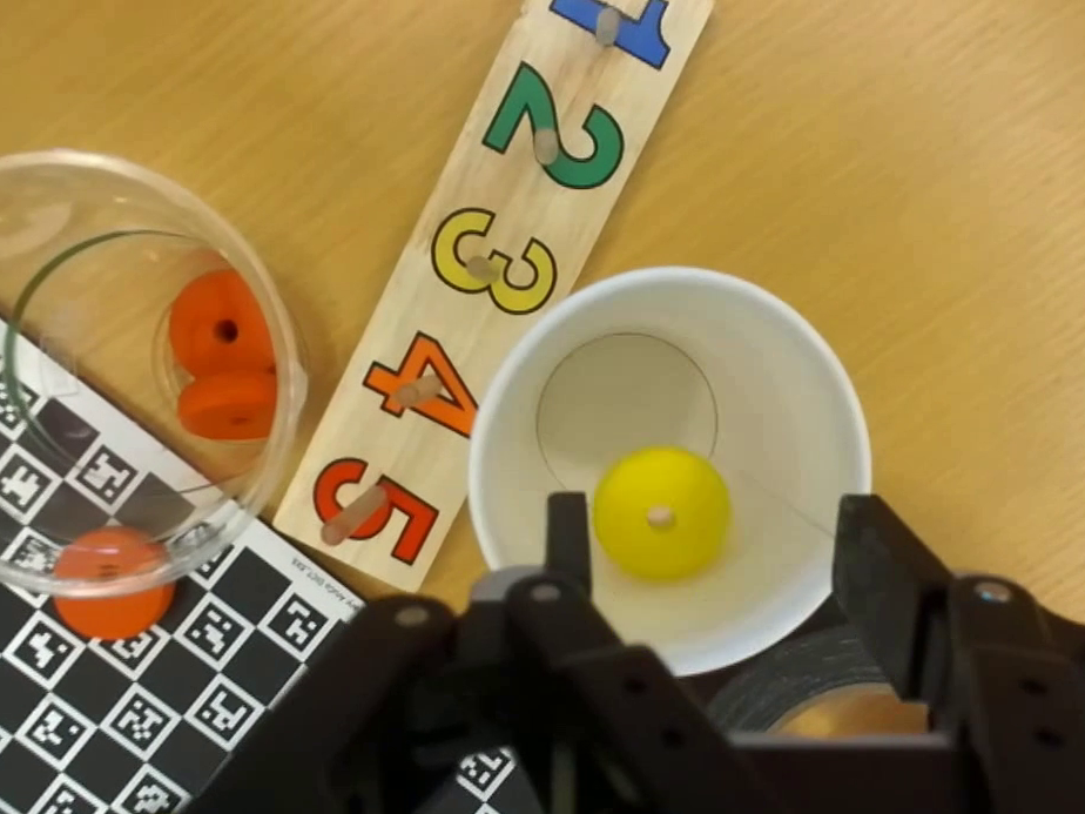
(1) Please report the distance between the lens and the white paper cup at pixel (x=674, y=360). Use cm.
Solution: 28.3
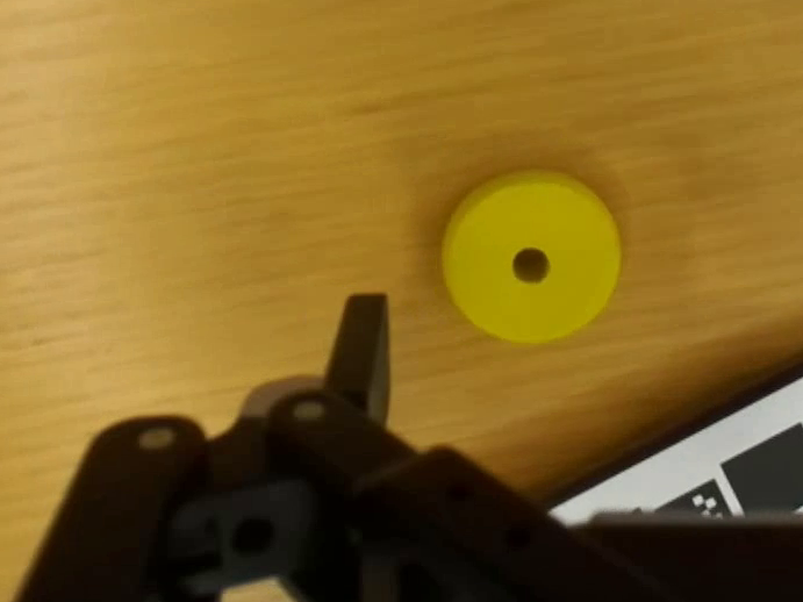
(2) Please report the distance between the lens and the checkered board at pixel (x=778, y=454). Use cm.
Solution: 18.7
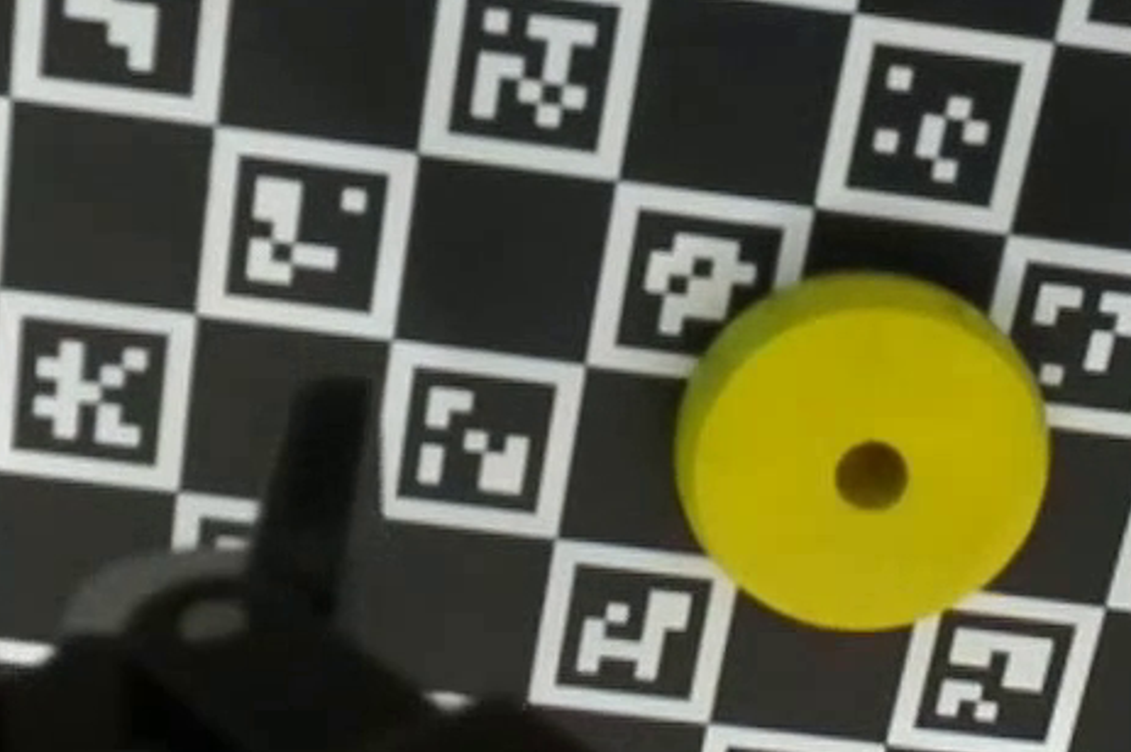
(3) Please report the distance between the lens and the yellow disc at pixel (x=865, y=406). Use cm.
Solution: 17.4
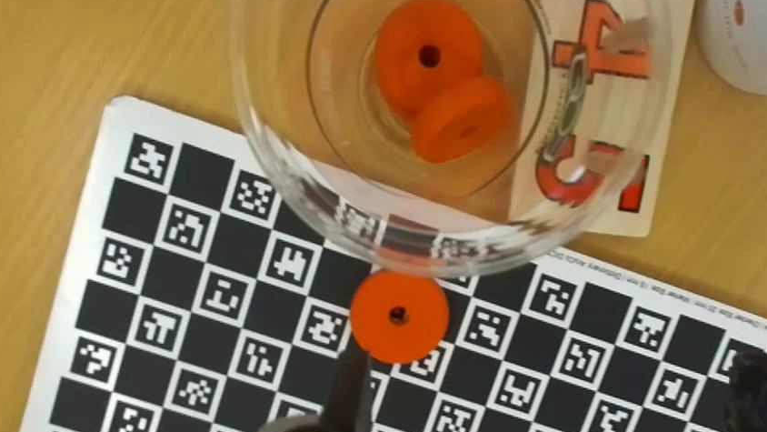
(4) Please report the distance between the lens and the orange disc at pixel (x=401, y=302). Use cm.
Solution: 24.5
